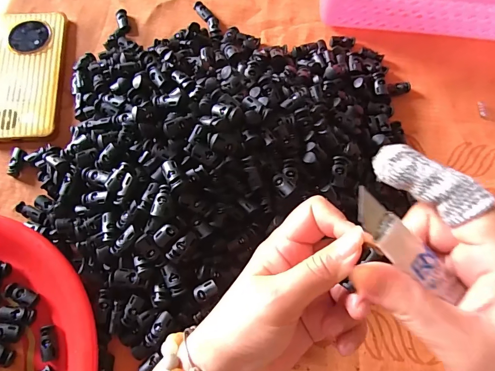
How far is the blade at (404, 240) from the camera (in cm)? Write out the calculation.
Opposite edges: (357, 204), (459, 301)
True span ≈ 7.2 cm
Span in the image = √((459 − 357)² + (301 − 204)²) = 141 px
Focal length ≈ 350 px
Depth = focal length × true span / span in the image = 350 × 7.2 / 141 = 17.9 cm
